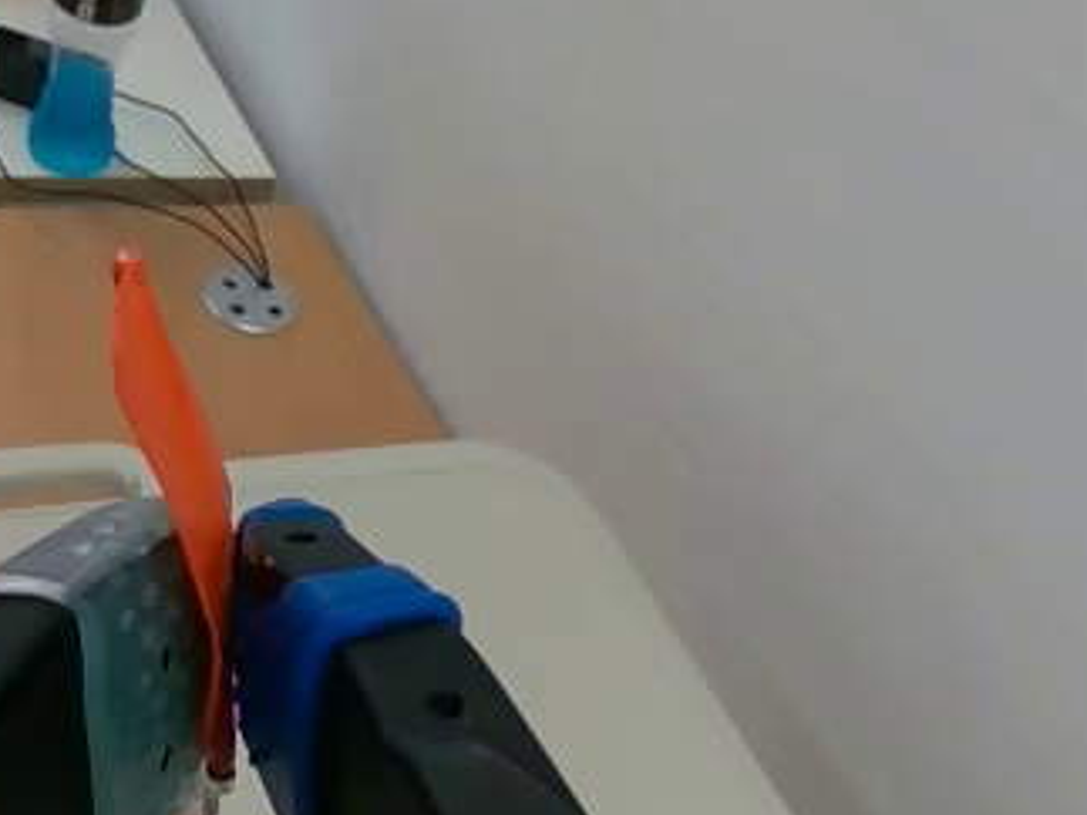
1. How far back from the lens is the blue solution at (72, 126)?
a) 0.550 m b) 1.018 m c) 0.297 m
b) 1.018 m
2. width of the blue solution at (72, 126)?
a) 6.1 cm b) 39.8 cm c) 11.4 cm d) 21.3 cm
a) 6.1 cm
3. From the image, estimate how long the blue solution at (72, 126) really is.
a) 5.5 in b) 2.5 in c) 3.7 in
c) 3.7 in
